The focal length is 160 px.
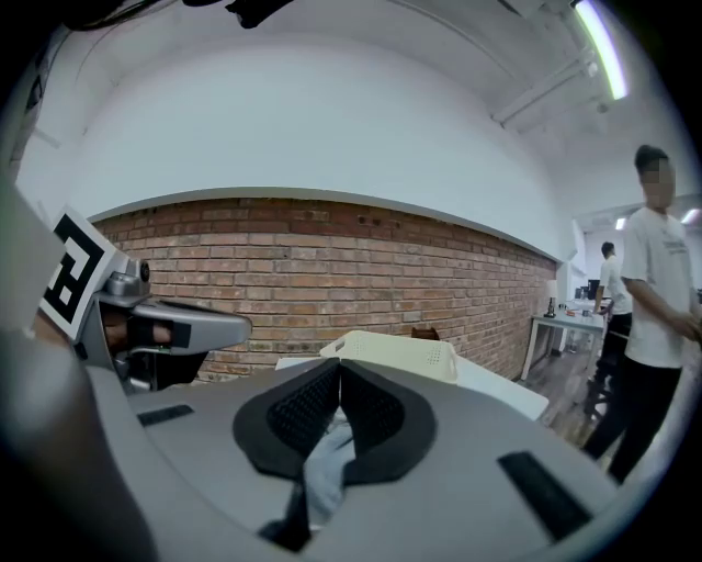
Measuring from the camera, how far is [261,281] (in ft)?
2.146

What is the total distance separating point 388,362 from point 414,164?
34.23 inches

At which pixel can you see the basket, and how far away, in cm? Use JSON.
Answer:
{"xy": [400, 353], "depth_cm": 54.2}

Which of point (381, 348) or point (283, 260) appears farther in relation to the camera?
point (283, 260)

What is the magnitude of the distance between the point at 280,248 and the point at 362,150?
546 millimetres

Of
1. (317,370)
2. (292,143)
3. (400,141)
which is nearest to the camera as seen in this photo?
(317,370)

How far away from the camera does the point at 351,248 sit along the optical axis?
2.411ft

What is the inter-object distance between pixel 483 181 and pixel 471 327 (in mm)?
942

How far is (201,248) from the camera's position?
591 millimetres

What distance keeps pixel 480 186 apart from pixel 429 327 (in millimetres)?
916

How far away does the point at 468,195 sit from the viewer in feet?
2.410

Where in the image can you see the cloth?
(325, 467)

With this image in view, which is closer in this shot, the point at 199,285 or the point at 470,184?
the point at 199,285

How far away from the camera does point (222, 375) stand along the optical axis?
2.002 ft

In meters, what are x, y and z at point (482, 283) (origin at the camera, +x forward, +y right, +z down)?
(0.931, 0.924, 0.022)

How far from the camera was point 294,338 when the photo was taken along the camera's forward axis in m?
0.685

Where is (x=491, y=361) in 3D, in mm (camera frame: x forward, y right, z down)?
(996, 1185, 654)

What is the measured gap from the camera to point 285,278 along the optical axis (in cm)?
67.6

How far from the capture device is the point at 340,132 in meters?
0.576
